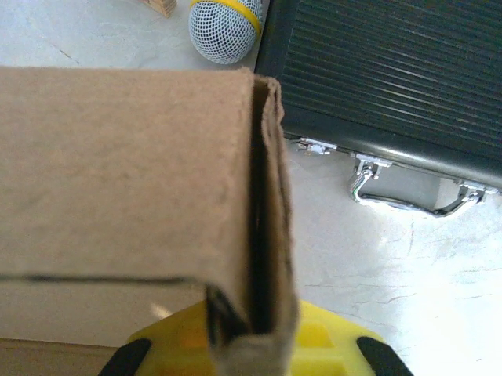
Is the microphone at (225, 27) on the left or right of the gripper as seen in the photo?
Left
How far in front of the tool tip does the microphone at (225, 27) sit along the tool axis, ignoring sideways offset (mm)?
158mm
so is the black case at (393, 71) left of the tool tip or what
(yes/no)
No
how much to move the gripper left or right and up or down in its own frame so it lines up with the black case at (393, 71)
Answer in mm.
90mm right, then 54mm up
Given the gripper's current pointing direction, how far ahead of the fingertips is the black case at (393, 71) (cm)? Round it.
14cm
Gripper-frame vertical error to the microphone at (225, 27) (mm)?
79mm up
